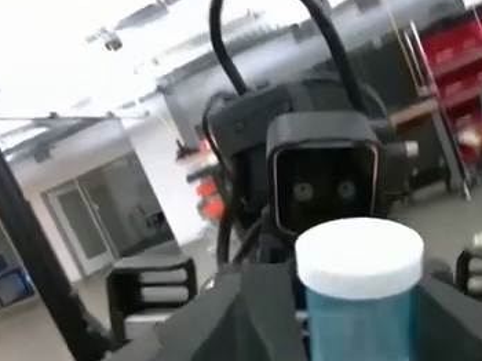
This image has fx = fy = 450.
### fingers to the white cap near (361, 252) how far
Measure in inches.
Something like 0.9 inches.

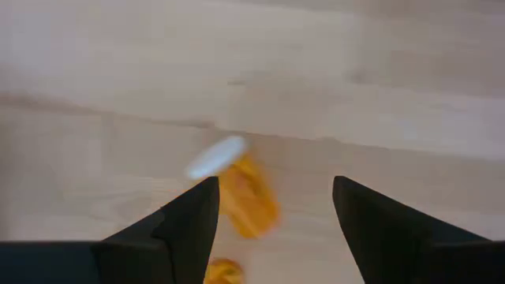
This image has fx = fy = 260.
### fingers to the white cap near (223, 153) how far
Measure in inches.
Something like 3.6 inches.

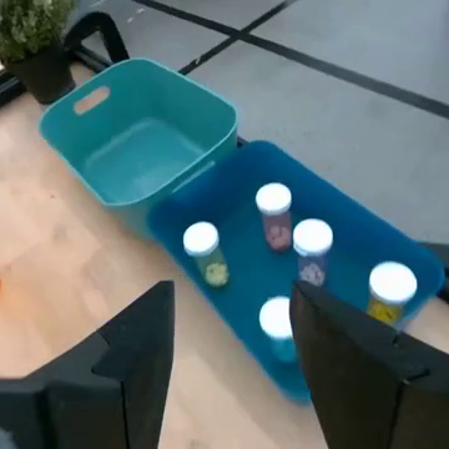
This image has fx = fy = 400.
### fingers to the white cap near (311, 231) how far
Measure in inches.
Something like 7.2 inches.

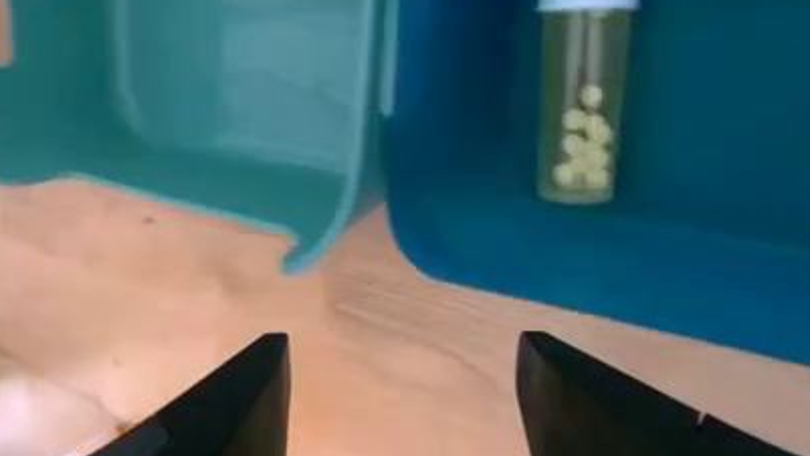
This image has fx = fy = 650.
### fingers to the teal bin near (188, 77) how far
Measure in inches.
Something like 8.8 inches.

